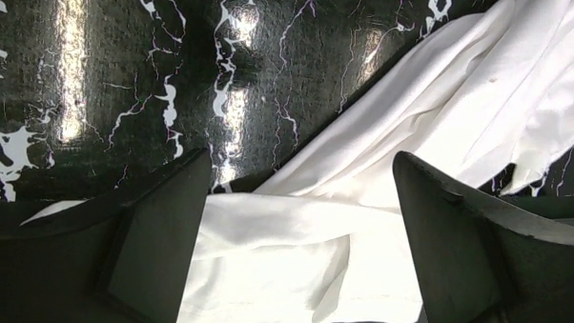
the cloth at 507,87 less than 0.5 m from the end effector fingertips Yes.
